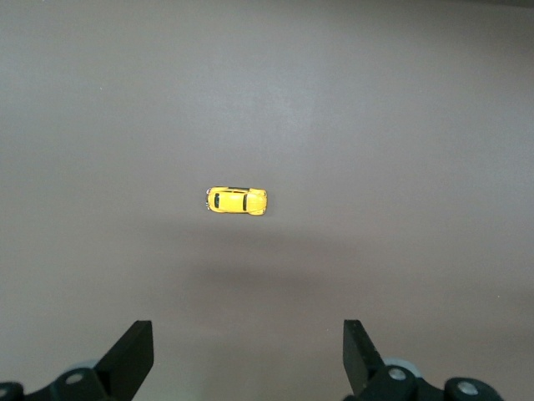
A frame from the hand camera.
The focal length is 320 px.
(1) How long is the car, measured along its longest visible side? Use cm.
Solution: 10.7 cm
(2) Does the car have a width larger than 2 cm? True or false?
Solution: true
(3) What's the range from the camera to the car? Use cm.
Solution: 56.6 cm
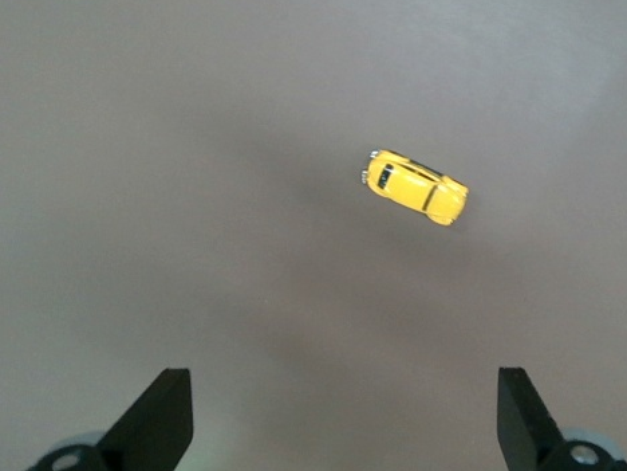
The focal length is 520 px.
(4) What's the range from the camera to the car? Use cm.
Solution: 51.9 cm
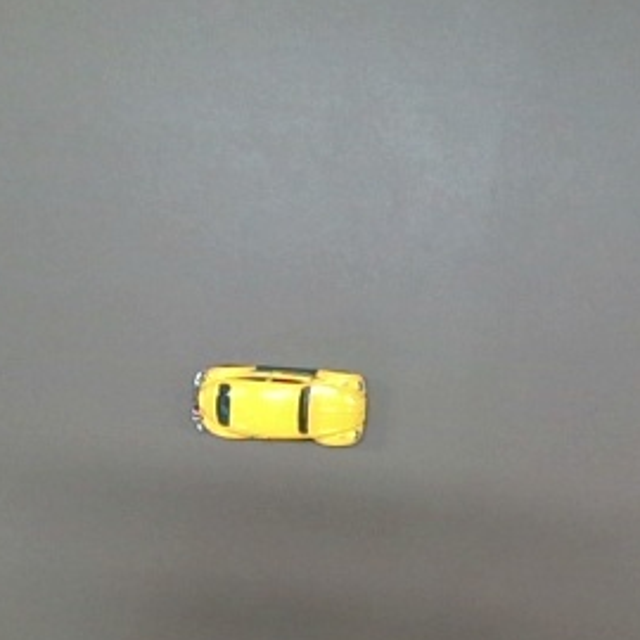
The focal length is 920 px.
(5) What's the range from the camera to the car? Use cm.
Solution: 56.3 cm
